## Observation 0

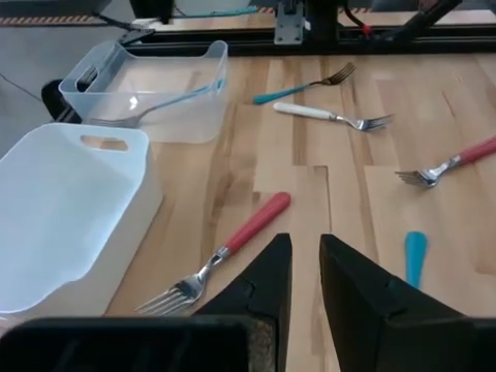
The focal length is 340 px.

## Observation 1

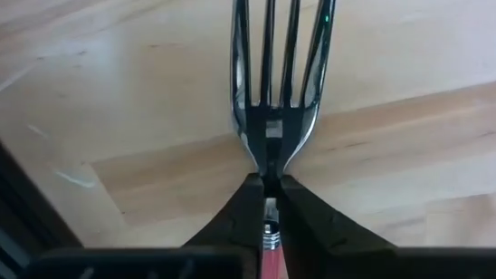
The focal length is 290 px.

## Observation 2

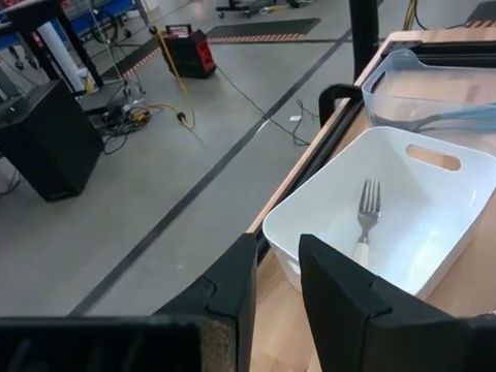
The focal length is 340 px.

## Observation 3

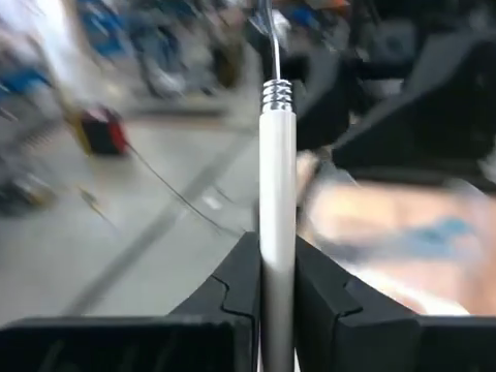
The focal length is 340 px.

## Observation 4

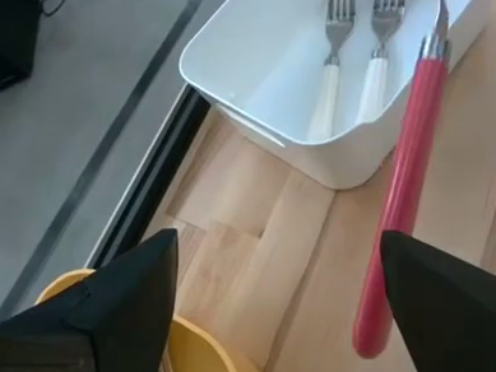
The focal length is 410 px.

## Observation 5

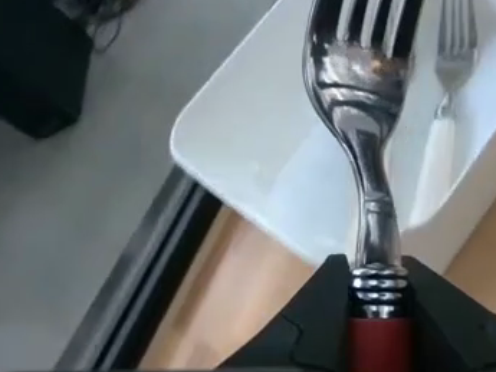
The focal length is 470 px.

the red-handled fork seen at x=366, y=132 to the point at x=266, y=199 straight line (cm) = 19.4
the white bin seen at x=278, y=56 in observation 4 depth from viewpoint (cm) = 34.1
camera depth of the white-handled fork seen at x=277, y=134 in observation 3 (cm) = 8.7
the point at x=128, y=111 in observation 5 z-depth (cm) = 207.8
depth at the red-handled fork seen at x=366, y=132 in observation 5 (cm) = 9.5
